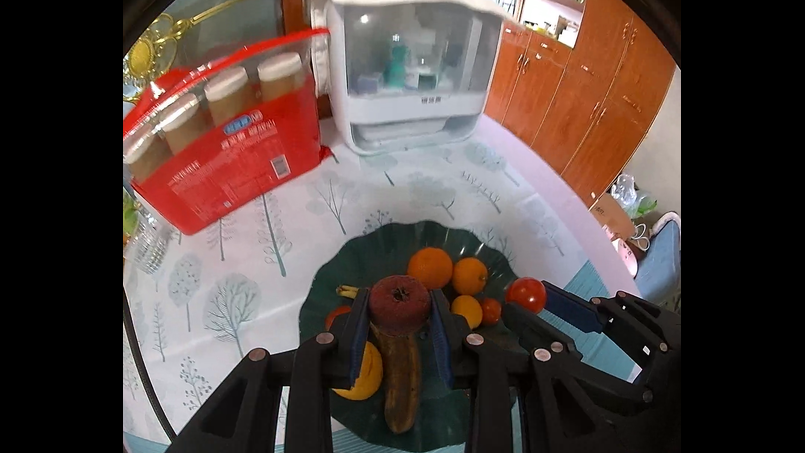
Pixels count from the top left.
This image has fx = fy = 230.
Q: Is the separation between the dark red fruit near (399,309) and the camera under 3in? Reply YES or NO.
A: NO
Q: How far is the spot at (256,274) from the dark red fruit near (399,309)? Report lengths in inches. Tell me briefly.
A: ~8.8in
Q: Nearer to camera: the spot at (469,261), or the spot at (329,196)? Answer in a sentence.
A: The spot at (469,261) is closer.
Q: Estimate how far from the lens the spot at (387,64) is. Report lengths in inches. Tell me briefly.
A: Roughly 9.8in.
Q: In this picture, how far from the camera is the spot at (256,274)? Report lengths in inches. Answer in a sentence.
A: I'd say 9.2in.
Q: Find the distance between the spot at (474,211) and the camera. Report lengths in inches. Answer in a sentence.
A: The camera is 12.3in from the spot at (474,211).
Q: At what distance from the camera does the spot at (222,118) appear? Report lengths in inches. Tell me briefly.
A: Somewhere near 7.0in.
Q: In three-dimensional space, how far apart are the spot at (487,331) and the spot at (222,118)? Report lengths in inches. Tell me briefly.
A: Just about 14.8in.
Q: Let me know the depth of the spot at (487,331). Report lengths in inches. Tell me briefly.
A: Approximately 8.1in.
